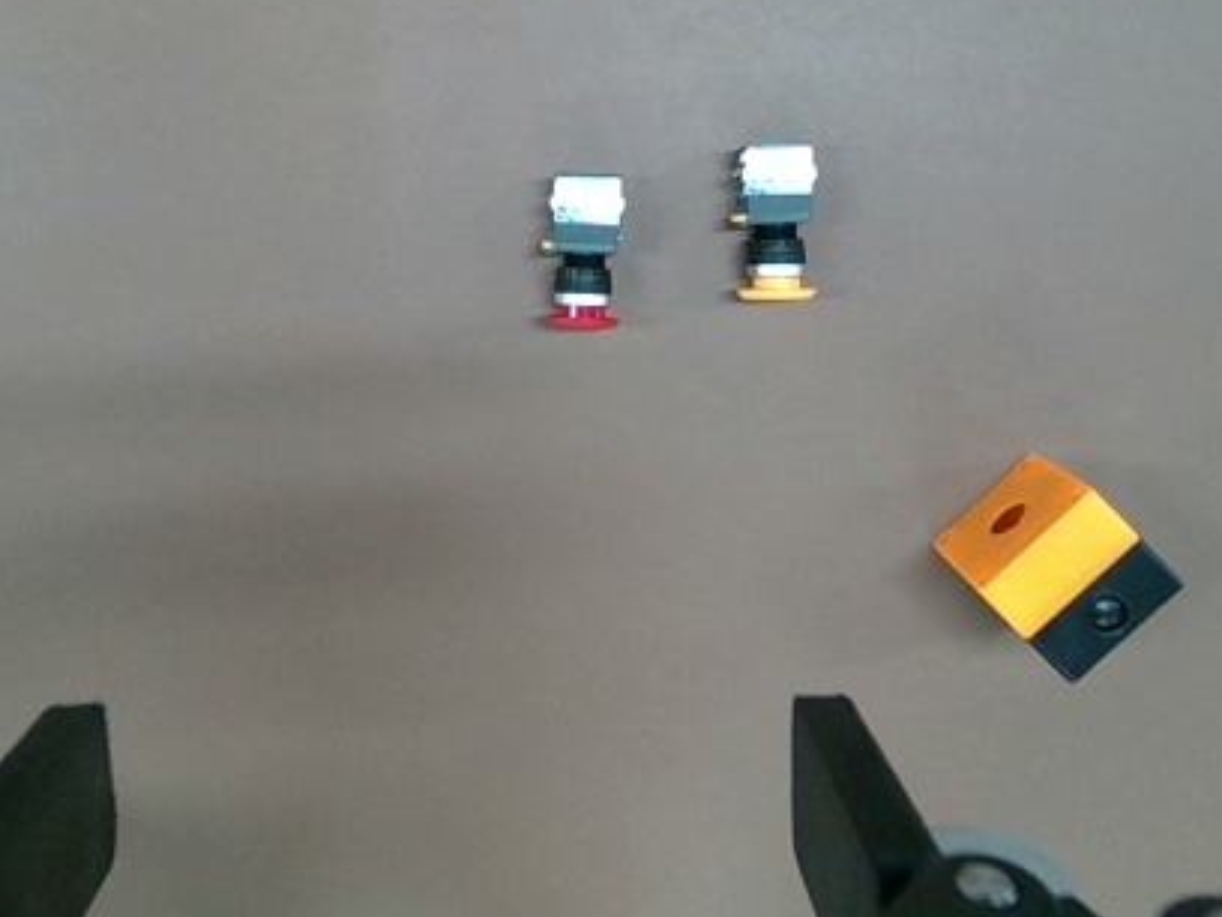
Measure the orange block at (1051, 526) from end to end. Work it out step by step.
Physical span ≈ 7.0 cm
Edges: (979, 593), (1092, 490)
Span in the image = √((1092 - 979)² + (593 - 490)²) = 153 px
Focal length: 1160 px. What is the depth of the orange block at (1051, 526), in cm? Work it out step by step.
Depth = focal length × physical span / span in the image = 1160 × 7.0 / 153 = 53.1 cm
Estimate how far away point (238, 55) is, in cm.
59.6
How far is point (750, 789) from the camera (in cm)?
62.9
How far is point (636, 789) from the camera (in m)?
0.63
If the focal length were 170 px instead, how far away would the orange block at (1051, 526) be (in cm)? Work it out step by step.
Depth = focal length × physical span / span in the image = 170 × 7.0 / 153 = 7.8 cm
